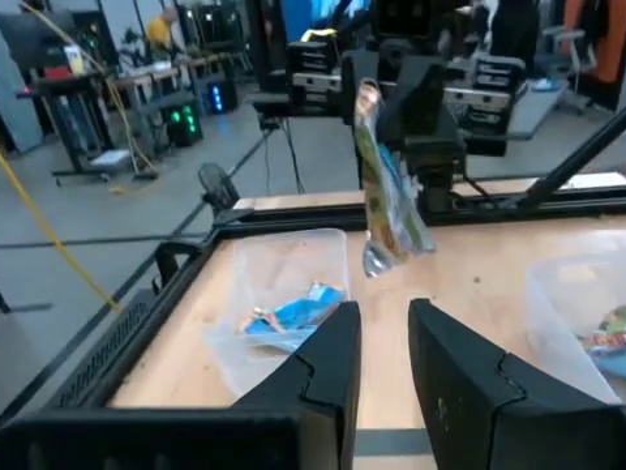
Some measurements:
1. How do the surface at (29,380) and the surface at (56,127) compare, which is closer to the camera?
the surface at (29,380)
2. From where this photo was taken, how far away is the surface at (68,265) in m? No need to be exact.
approximately 2.7 meters
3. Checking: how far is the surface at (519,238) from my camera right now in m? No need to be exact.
approximately 0.6 meters
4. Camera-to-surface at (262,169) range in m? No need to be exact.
approximately 3.7 meters
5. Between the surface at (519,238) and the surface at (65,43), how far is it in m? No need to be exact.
approximately 4.3 meters
